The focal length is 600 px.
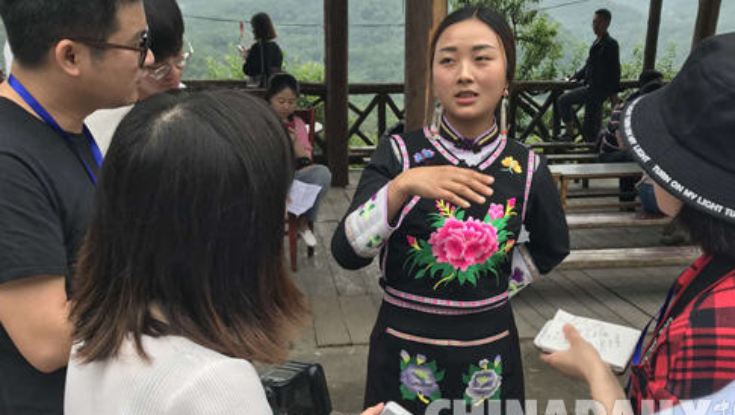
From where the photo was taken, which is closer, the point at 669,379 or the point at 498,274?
the point at 669,379

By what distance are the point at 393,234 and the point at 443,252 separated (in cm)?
15

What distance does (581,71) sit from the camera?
29.8 ft

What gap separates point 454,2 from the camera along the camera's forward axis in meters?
16.7

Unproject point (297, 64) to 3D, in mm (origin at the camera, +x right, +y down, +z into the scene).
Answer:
(-2819, -5746, 24025)

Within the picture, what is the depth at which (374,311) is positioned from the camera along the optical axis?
3.78 metres

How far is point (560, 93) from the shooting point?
9.41 m

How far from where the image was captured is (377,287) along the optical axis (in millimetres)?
4199

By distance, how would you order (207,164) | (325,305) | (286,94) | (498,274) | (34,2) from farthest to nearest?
1. (286,94)
2. (325,305)
3. (498,274)
4. (34,2)
5. (207,164)

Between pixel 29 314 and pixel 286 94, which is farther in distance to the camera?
pixel 286 94

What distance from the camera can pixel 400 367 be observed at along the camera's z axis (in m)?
1.77

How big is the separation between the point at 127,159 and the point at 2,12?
2.37ft

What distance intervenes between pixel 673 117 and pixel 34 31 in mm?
1305

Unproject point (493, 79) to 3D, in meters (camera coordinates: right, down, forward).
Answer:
(0.37, -0.38, 1.74)

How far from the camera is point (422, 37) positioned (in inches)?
158

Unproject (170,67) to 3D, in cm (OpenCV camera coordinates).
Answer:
(-64, -46, 196)

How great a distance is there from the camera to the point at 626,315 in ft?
12.4

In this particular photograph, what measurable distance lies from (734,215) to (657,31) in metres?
10.8

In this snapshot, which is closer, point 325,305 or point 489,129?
point 489,129

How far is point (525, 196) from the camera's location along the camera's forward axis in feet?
5.70

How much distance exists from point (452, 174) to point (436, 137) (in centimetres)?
41

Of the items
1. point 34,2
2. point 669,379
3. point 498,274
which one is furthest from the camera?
point 498,274

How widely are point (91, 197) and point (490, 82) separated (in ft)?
3.64
